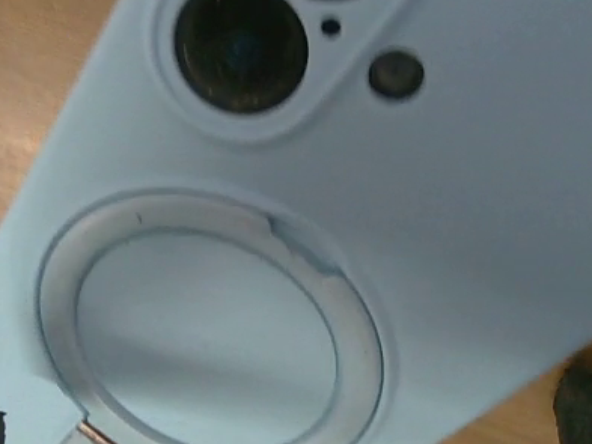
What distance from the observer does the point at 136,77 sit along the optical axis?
3.25 inches

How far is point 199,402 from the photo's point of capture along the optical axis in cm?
10.8

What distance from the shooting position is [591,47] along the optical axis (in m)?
0.07

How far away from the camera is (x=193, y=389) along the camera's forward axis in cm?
10.7

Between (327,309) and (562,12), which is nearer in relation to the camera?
(562,12)

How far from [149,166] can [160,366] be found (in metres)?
0.04

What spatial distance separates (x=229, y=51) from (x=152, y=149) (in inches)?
0.75

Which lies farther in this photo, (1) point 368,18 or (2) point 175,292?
(2) point 175,292

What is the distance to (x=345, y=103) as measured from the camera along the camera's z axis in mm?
80

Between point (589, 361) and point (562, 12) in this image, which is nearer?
point (562, 12)

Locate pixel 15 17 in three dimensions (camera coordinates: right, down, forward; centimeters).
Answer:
(-4.1, -3.0, 8.4)

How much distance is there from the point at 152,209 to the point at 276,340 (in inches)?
1.17

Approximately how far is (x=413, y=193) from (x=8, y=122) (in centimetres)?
6.5

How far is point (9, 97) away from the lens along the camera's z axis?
0.297 ft

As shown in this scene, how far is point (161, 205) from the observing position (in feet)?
0.29

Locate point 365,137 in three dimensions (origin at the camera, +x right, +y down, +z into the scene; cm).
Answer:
(0.9, -1.2, 8.2)

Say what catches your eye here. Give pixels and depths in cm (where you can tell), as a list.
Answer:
- light blue phone case (395, 191): 8.4 cm
- flat ring stand (208, 334)

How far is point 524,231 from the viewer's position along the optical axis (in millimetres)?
83
